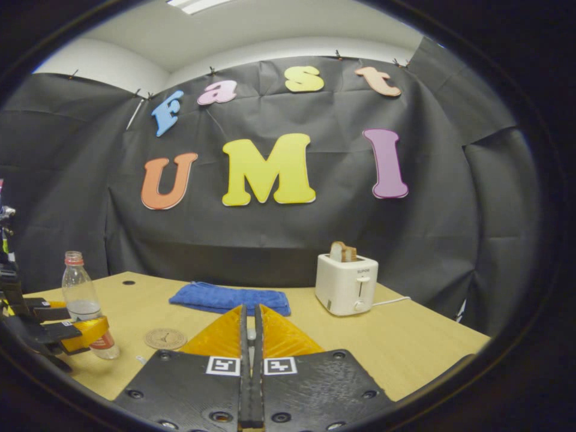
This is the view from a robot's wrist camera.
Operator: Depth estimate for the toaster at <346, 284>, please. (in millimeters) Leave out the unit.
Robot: 424
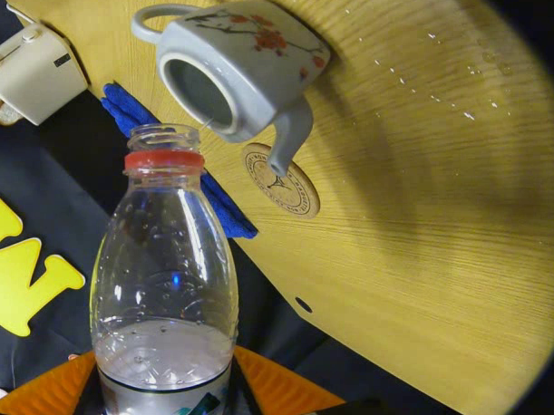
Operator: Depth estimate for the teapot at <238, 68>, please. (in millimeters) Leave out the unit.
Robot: 73
